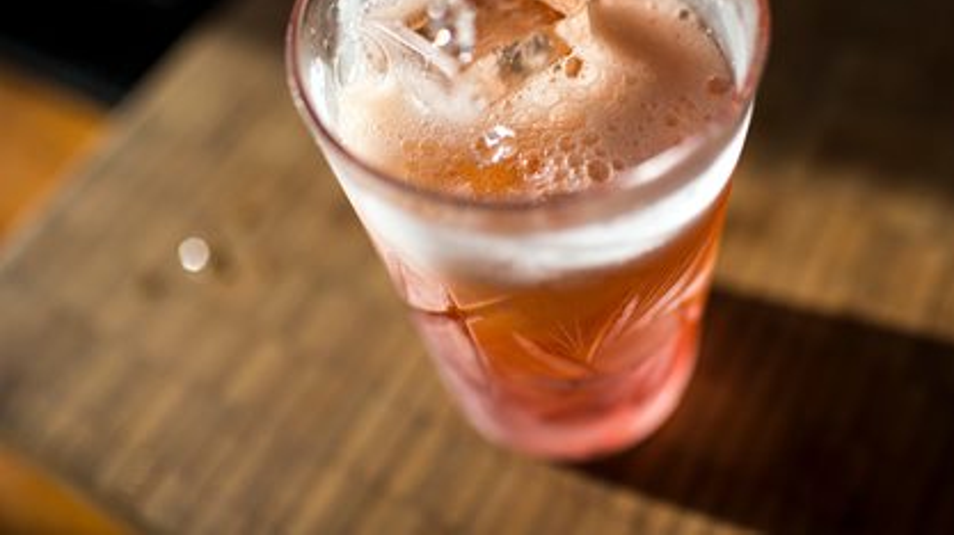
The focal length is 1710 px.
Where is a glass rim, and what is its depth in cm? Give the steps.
Location: (566, 197)
Endpoints: (287, 78), (767, 42)
Size in pixels = sqrt((767 - 287)^2 + (78 - 42)^2) = 481 px
Actual size ≈ 8.3 cm
Distance = focal length * actual size / size in pixels = 1710 * 8.3 / 481 = 29.5 cm
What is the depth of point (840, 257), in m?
0.404
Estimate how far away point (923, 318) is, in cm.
39.2
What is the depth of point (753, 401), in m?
0.384
